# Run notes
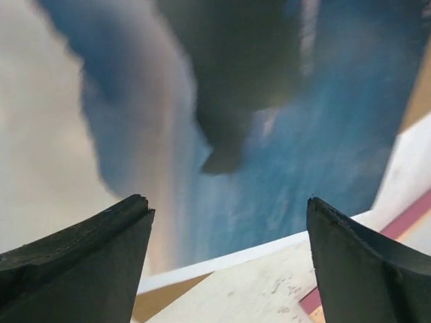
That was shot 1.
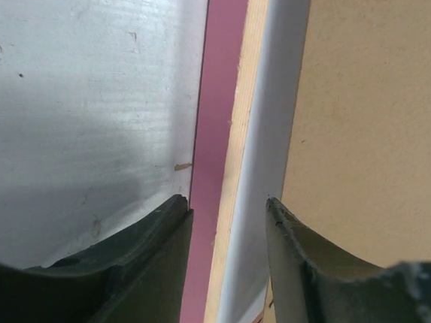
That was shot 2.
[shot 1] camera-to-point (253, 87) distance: 23.3 centimeters
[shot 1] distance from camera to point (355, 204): 35.3 centimeters
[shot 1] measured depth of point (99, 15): 17.8 centimeters
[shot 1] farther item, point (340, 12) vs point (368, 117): point (368, 117)
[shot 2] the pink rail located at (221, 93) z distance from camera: 15.4 centimeters
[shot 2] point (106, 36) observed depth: 11.0 centimeters
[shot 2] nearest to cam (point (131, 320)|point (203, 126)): point (131, 320)
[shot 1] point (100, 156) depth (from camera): 21.4 centimeters
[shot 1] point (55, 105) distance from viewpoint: 19.0 centimeters
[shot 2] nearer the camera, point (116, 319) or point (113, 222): point (116, 319)
